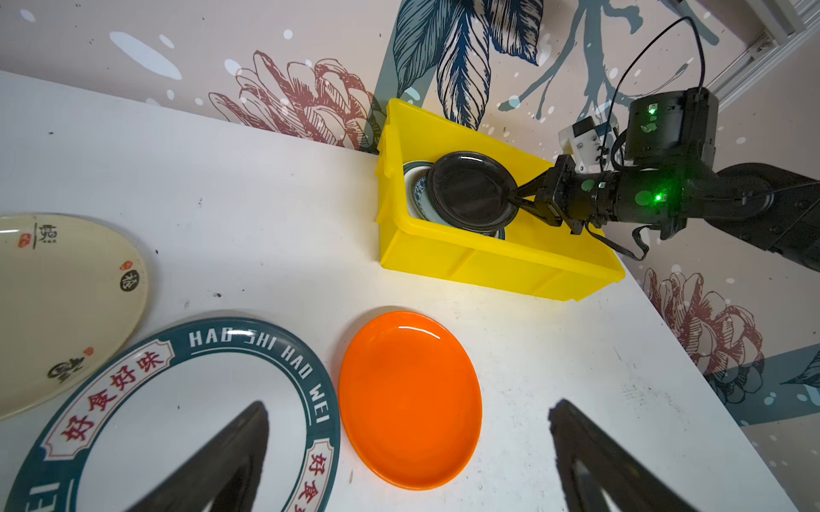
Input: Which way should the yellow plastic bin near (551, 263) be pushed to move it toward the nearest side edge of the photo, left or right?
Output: Right
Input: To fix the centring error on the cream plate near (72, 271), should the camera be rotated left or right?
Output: Left
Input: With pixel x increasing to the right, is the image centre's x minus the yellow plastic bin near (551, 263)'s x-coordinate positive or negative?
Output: Negative
